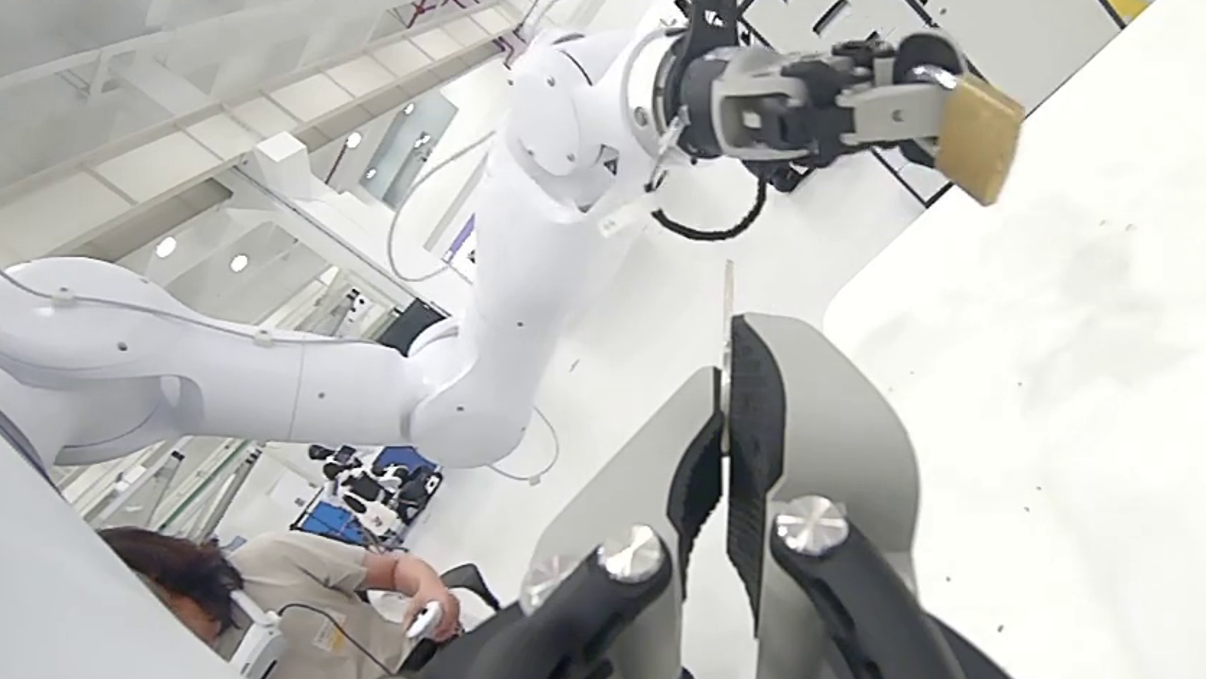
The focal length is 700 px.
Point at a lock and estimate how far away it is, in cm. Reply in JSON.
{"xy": [984, 133], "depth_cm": 26.6}
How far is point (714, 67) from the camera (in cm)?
34.2
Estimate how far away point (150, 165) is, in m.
3.903
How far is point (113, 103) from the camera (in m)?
3.715
